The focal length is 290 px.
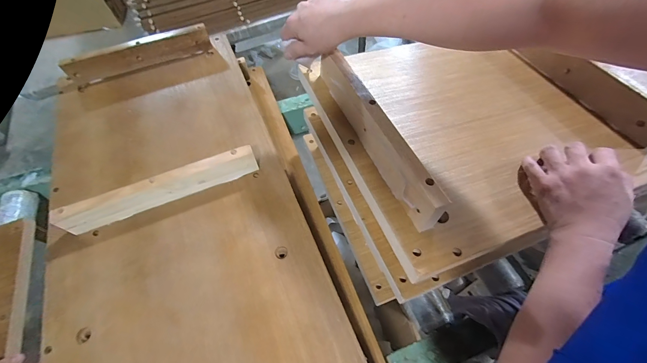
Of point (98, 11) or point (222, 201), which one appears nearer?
point (222, 201)

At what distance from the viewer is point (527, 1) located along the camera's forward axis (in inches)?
9.61

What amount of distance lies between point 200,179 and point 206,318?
0.22 m

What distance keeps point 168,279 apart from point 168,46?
52.5cm

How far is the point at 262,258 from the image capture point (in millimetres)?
455

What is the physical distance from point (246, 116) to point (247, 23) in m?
0.62

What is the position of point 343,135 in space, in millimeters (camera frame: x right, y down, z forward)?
(29, -66, 422)

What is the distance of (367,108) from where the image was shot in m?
0.38

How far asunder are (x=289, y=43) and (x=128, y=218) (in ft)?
1.28

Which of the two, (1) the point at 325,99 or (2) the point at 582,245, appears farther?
(1) the point at 325,99

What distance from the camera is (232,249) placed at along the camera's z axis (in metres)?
0.46

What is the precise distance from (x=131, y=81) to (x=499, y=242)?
77.0 centimetres

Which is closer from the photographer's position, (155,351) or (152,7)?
(155,351)

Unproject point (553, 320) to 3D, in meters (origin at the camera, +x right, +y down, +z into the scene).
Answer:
(0.225, 0.136, 0.287)

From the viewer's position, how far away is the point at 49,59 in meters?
0.97

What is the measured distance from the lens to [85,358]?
15.42 inches

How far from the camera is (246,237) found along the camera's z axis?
472 mm

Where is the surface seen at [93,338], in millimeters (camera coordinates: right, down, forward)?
(-317, 217, 404)

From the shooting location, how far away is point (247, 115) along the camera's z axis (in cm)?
60.9

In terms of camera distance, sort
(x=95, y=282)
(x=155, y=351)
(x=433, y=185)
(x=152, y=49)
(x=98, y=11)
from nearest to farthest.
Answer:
(x=433, y=185)
(x=155, y=351)
(x=95, y=282)
(x=152, y=49)
(x=98, y=11)

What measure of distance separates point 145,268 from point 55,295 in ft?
0.42

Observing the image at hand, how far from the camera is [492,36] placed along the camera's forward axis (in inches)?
11.11

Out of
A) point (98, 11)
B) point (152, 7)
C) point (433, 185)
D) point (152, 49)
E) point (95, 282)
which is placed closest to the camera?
point (433, 185)
